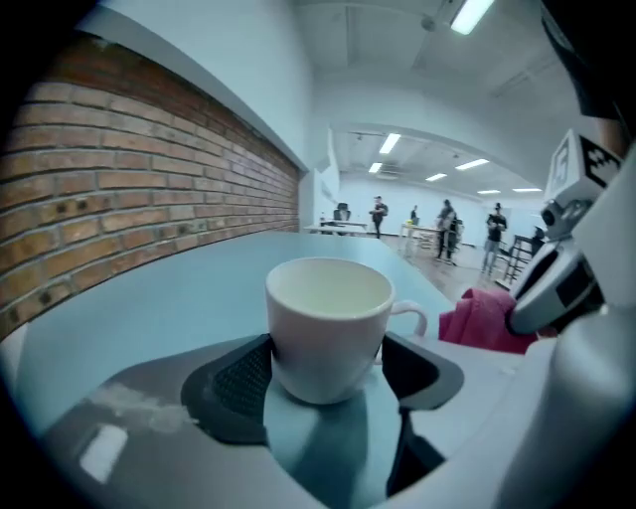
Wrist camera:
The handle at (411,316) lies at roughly 0.200 metres from the camera.
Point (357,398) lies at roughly 0.098 metres from the camera.
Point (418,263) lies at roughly 2.817 metres from the camera.
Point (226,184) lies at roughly 0.625 metres from the camera.
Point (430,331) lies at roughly 0.168 metres from the camera.
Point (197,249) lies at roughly 0.497 metres from the camera.
